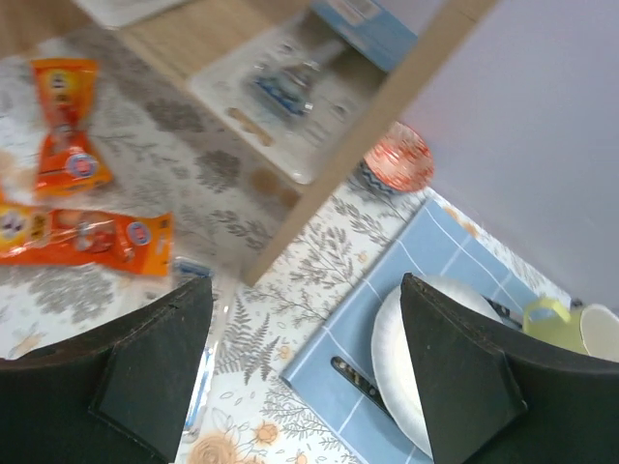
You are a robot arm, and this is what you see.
| range to the point at (332, 447) | 39.5 centimetres |
| the point at (316, 58) observed depth | 29.6 centimetres |
| the point at (196, 28) camera depth | 26.0 centimetres |
| the point at (270, 196) distance from viewpoint | 48.6 centimetres |
| the point at (441, 427) or the point at (283, 242) in front | the point at (441, 427) |
| the point at (44, 336) distance from the point at (441, 427) | 36.7 centimetres |
| the point at (44, 336) camera depth | 34.1 centimetres |
